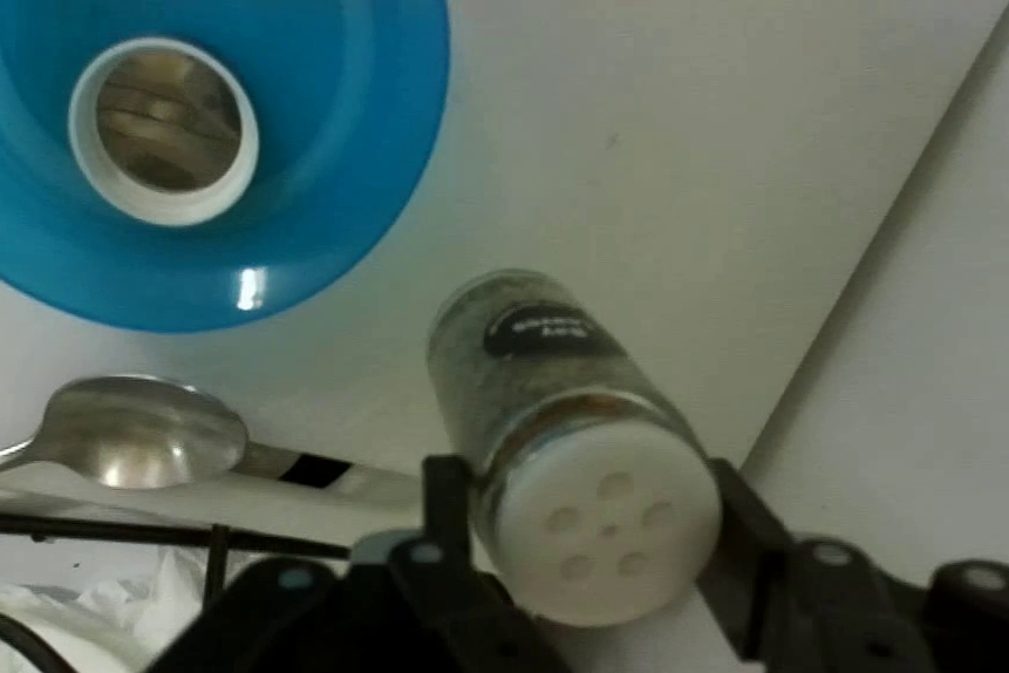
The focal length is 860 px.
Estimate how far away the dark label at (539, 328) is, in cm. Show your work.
Actual size ≈ 2.5 cm
Endpoints: (486, 328), (601, 328)
Size in pixels = 601 - 486 = 115 px
Distance = focal length * actual size / size in pixels = 860 * 2.5 / 115 = 18.7 cm
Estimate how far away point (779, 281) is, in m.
0.276
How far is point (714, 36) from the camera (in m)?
0.235
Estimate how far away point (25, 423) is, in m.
0.256
